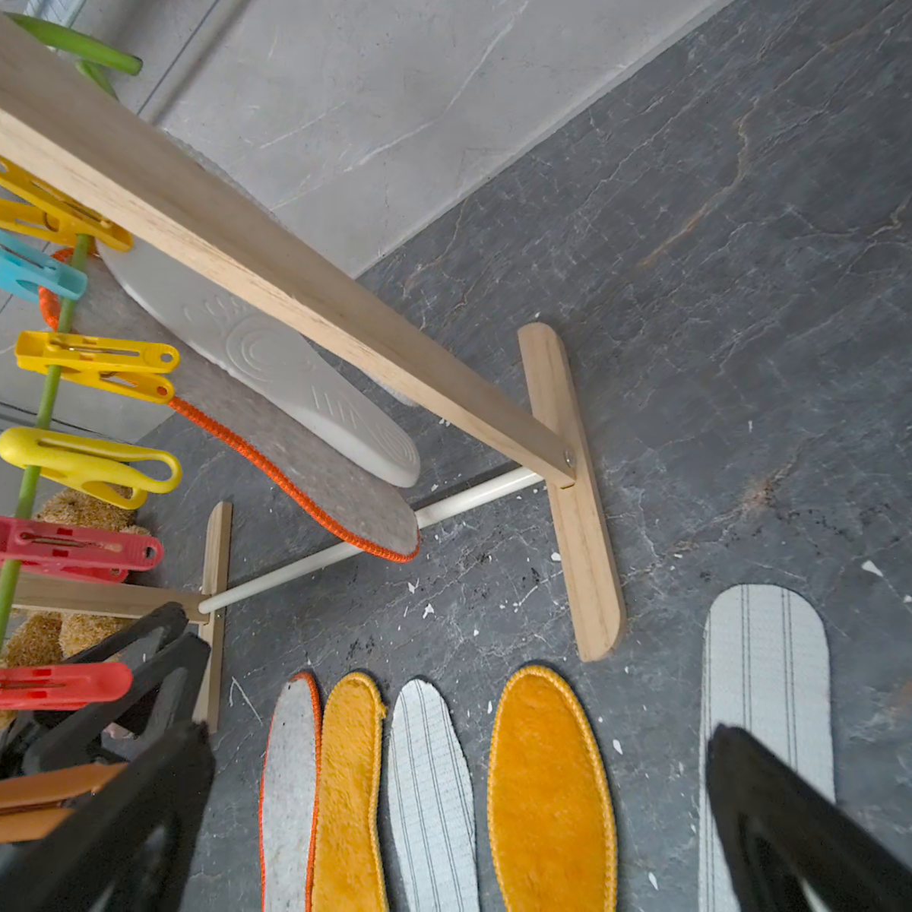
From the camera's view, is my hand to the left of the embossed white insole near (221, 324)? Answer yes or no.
no

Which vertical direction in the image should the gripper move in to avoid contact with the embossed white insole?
down

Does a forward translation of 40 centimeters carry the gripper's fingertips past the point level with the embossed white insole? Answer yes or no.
yes

